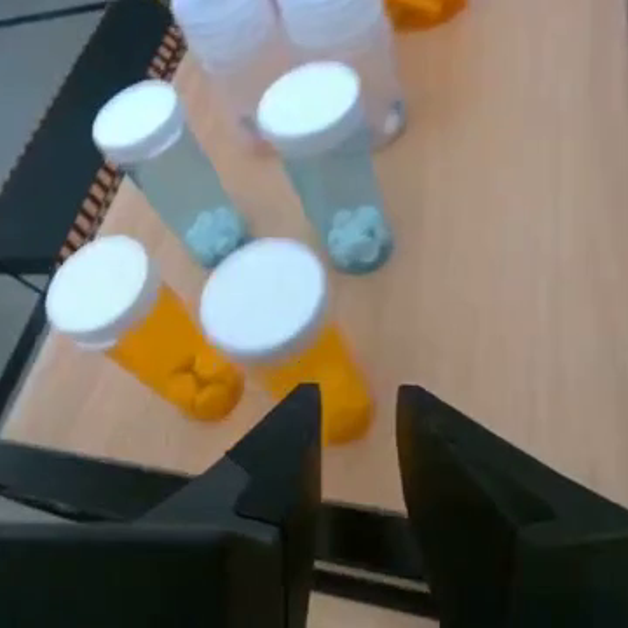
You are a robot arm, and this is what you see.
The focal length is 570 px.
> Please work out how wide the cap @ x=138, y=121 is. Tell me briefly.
It measures about 26 mm.
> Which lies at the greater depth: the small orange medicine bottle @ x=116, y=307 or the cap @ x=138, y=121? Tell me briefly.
The cap, by depth.
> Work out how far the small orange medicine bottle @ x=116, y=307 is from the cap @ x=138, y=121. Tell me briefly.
About 62 mm apart.
